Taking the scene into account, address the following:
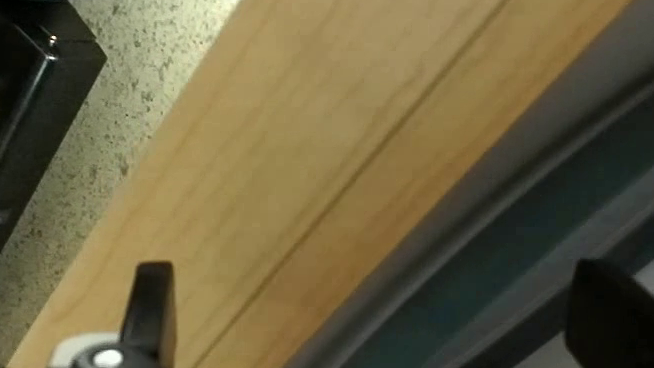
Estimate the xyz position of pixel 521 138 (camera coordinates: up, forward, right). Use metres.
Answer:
(0.009, 0.152, 0.038)

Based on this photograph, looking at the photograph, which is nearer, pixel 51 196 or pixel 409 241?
pixel 409 241

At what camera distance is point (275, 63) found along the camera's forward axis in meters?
0.17

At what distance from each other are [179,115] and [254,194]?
0.101 feet

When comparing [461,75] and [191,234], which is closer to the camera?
[461,75]

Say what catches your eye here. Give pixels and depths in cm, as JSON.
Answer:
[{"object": "lid", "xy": [495, 274], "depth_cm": 16.2}]

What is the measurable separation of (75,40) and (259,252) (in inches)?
15.65

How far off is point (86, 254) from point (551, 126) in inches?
5.13

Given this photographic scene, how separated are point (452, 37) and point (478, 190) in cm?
3.3

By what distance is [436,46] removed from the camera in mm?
149

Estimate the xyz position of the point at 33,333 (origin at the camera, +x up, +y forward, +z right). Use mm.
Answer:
(-47, 222, -93)

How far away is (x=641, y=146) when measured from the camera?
0.16 meters

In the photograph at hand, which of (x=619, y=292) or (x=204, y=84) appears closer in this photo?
(x=619, y=292)

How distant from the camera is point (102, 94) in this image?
616 millimetres

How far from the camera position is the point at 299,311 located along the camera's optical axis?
16.8cm

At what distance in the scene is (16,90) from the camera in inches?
19.68

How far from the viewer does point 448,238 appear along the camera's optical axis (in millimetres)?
166

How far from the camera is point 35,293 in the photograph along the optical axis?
0.68 m
